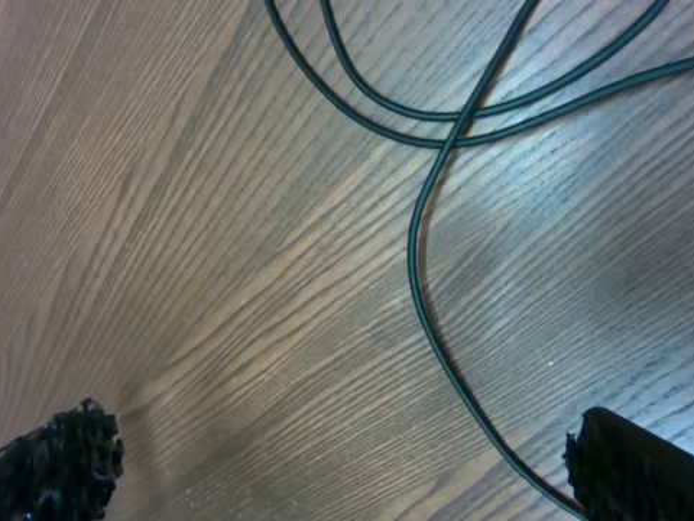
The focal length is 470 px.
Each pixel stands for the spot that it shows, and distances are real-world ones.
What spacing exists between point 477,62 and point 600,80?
0.181ft

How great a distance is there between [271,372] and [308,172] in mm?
132

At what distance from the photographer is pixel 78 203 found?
0.364 metres

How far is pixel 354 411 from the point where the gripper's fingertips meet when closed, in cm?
19.8

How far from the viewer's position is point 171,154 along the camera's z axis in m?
0.315

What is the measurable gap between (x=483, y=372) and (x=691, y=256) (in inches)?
4.29

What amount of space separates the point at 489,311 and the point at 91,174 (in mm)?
302

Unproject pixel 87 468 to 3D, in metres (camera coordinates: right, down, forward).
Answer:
(-0.046, 0.037, 0.083)

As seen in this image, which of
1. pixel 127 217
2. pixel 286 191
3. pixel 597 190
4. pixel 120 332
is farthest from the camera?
pixel 120 332

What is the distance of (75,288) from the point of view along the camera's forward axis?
38.1cm

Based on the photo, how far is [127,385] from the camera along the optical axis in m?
0.372

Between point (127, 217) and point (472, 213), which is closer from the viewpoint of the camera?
point (472, 213)

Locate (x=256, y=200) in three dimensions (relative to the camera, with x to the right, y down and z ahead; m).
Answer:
(-0.056, -0.037, 0.291)

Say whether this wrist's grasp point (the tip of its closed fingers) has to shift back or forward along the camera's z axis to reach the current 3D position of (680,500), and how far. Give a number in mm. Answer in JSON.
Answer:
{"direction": "back", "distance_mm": 29}

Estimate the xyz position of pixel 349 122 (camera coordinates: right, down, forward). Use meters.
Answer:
(0.001, -0.076, 0.257)

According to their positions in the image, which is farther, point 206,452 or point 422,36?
point 206,452

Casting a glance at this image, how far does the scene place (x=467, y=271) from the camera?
0.794 ft

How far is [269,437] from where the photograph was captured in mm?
317

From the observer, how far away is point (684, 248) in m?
0.200

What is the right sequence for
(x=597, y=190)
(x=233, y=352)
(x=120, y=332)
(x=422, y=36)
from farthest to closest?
(x=120, y=332)
(x=233, y=352)
(x=422, y=36)
(x=597, y=190)

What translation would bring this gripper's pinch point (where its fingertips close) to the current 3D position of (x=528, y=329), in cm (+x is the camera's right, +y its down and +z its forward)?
(9.0, 0.0, 13.8)

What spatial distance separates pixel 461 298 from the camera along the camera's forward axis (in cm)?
24.5

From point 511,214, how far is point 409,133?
0.066m

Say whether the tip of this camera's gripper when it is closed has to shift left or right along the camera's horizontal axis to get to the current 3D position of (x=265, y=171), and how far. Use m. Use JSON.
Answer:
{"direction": "left", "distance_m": 0.050}

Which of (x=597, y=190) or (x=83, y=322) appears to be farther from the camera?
(x=83, y=322)

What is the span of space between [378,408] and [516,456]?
0.261ft

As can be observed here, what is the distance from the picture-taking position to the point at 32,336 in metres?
0.418
